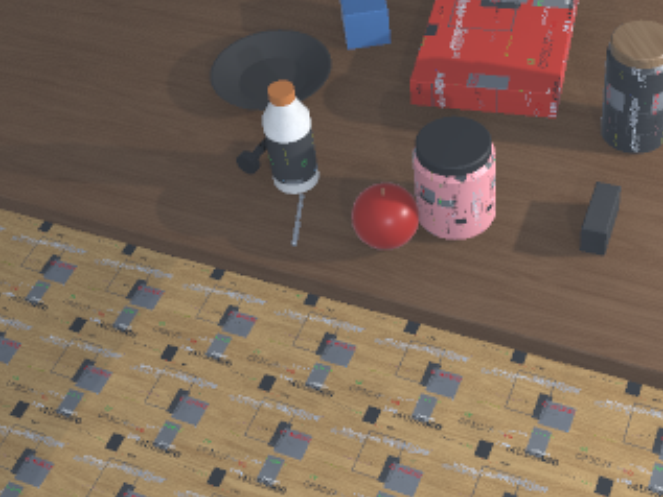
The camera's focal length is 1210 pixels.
What's the z-distance of the bottle near 289,140 from the camera? Reply in plain English.
It's about 4.5 ft away.
At what distance from the camera does the plate near 268,63 appear? Reply in plain English.
Roughly 5.2 ft.
Measure how much further back the box near 496,44 is relative to the jar near 454,178. Reply in plain English.
0.7 ft more distance.
Could you tell me how far apart pixel 438,130 and the bottle near 289,140 really are? Reply in plain English.
About 0.6 ft, straight-line.
